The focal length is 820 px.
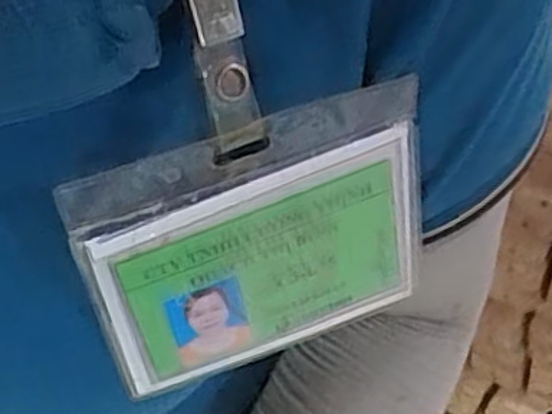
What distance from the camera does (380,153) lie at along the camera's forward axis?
23.5 centimetres

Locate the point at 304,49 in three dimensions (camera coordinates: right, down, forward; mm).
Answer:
(7, -39, 207)

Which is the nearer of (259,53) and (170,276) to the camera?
(259,53)

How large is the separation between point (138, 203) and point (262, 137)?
3.7cm

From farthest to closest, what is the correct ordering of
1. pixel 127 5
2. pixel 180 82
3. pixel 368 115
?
pixel 368 115
pixel 180 82
pixel 127 5

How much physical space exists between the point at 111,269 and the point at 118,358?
0.03 metres

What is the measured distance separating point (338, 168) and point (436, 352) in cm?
15.5

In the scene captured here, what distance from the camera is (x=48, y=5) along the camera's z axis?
186mm

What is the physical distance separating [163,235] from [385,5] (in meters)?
0.08

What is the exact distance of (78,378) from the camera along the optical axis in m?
0.24

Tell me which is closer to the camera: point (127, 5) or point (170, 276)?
point (127, 5)

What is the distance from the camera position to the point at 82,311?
22.9cm

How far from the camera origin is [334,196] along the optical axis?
0.770 ft

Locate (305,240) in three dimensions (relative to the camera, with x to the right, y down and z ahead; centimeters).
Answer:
(0.8, 1.0, 24.0)

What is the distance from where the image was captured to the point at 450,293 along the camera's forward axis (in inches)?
13.95

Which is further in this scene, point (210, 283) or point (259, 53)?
point (210, 283)

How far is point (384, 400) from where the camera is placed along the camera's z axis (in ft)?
1.14

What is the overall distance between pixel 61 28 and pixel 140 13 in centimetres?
1.9

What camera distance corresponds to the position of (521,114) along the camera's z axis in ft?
0.91

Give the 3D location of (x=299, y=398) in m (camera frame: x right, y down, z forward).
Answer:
(0.010, 0.084, 0.359)

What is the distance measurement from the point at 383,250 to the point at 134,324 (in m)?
0.08

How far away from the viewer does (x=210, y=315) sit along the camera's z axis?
0.793 feet

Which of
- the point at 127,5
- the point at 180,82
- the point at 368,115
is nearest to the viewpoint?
the point at 127,5
